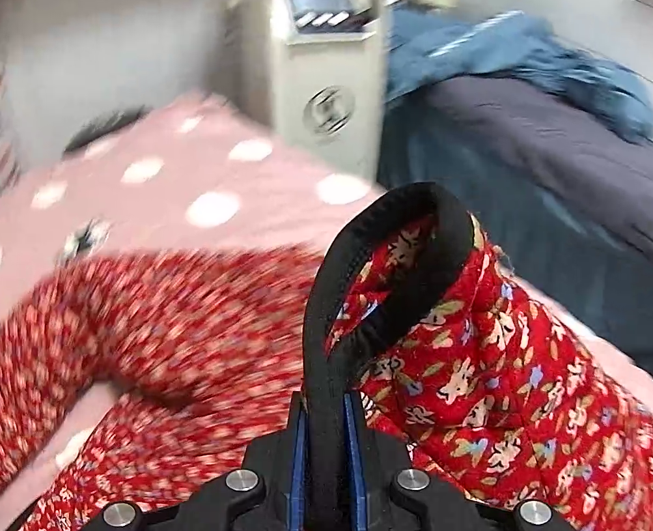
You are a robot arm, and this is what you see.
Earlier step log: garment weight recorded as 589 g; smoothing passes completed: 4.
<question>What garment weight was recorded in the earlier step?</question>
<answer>The recorded garment weight was 589 g.</answer>
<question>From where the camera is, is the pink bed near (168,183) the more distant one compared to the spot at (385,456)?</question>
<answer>yes</answer>
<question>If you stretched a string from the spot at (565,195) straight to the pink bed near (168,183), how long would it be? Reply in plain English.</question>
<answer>The straight-line distance between the spot at (565,195) and the pink bed near (168,183) is 82.5 centimeters.</answer>
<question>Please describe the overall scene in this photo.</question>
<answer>A black gripper with blue inner edges holds the dark trim of a red floral garment, which is spread over a pink surface with white dots. Behind it stand a pale cabinet-like machine with a round emblem and another bed with dark and blue coverings. Parts of the image are blurred.</answer>
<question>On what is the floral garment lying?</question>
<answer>The floral garment is lying on the pink bed with white dots.</answer>
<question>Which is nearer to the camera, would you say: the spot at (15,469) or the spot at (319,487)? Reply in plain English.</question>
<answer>Checking the spot at (15,469) against the spot at (319,487), the one with less depth is the spot at (319,487).</answer>
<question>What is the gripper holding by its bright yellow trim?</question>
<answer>The trim is black, on a red floral garment.</answer>
